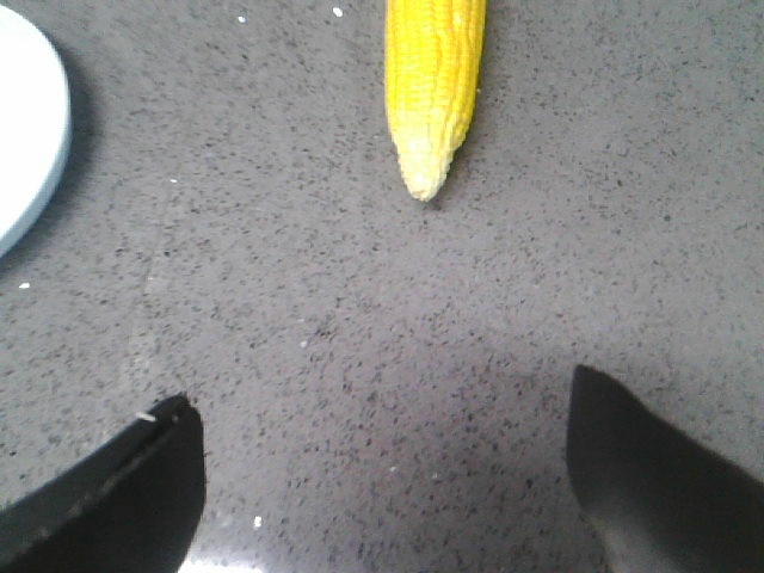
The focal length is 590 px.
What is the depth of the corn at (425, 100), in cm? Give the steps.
True size ≈ 4.1 cm
Endpoints: (386, 100), (474, 100)
Size in the image = 474 - 386 = 88 px
Distance from the camera = focal length × true size / size in the image = 590 × 4.1 / 88 = 27.5 cm
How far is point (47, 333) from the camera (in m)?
0.260
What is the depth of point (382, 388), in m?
0.249
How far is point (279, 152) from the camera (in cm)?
29.3
